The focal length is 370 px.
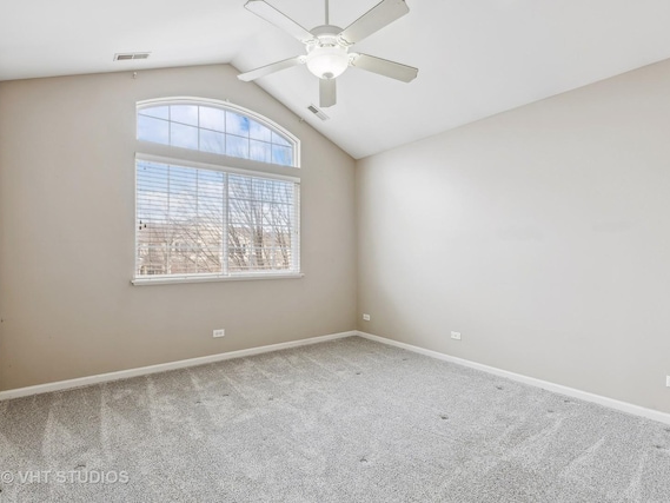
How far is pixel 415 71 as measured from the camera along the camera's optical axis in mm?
2621

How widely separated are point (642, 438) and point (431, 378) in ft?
5.48

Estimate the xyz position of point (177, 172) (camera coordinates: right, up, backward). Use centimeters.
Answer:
(-177, 89, -419)

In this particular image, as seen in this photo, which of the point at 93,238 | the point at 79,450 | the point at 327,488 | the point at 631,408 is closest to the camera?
the point at 327,488

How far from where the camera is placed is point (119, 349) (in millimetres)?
3774

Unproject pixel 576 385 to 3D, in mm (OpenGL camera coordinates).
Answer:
(2146, -1194, -3281)

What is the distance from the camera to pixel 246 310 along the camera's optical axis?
4611 millimetres

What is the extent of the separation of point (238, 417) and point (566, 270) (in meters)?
3.09

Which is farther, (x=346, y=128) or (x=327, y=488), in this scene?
(x=346, y=128)

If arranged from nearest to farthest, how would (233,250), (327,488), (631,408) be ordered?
(327,488)
(631,408)
(233,250)

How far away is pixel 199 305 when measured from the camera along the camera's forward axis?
4.27m

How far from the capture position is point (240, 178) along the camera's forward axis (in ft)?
15.3

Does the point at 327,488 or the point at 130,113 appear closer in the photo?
the point at 327,488

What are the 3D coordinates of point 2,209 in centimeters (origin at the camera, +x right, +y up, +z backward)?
(-288, 37, -324)

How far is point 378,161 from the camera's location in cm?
525

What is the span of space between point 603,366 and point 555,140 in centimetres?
203

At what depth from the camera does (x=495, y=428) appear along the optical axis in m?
2.69

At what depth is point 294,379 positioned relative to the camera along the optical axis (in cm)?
373

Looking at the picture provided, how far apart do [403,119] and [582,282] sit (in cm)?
253

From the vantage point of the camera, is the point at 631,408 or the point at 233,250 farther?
the point at 233,250

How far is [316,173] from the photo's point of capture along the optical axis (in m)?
5.23

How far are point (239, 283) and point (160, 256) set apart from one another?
3.10 ft

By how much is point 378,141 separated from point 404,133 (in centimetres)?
46
